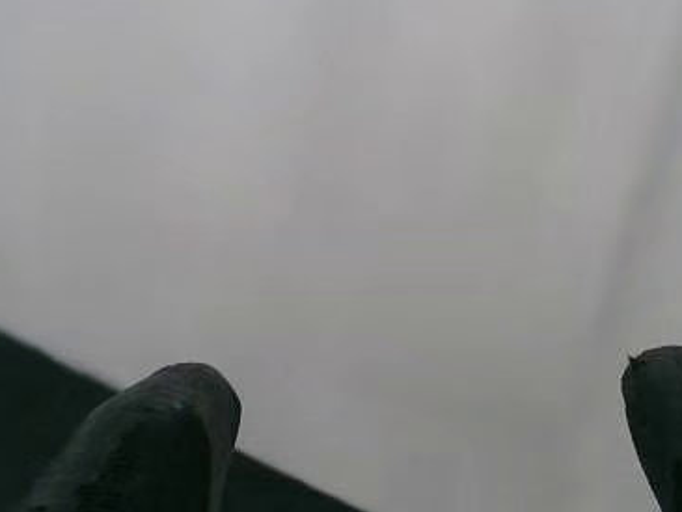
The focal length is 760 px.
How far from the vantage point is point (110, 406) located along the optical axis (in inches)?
3.25

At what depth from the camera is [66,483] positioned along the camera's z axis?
0.07 metres

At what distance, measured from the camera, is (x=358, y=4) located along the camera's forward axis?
1.247 feet

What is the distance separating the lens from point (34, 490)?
0.07 m

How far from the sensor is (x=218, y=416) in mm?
91

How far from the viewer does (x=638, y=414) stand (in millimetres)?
94
